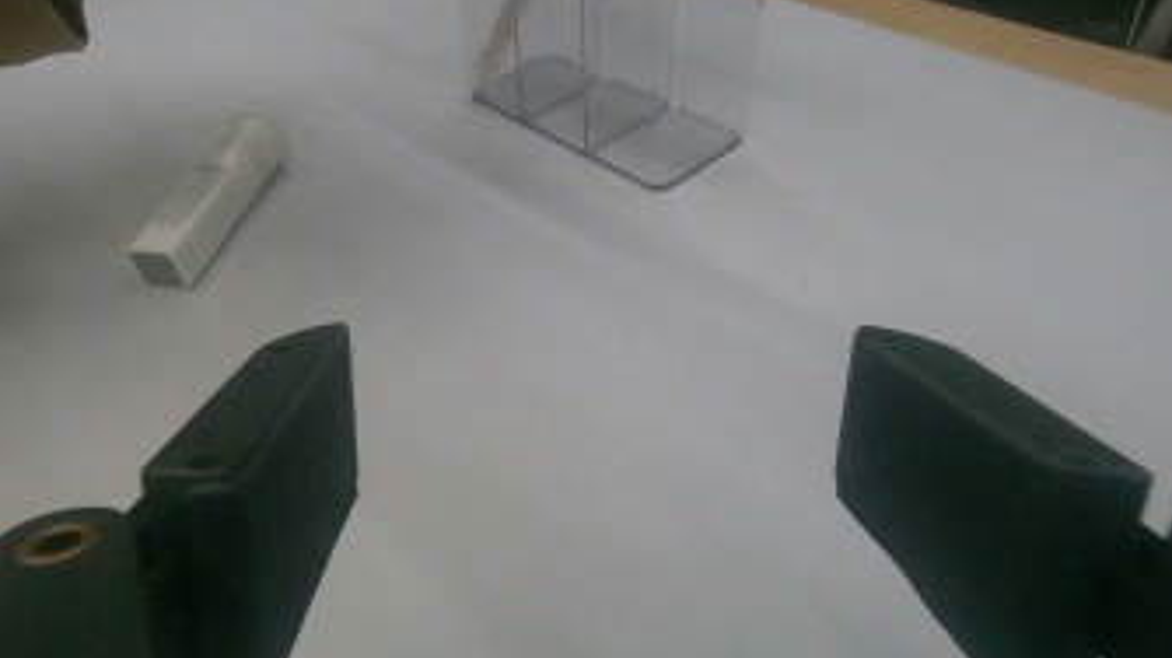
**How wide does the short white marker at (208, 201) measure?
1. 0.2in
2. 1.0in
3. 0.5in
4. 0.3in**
2. 1.0in

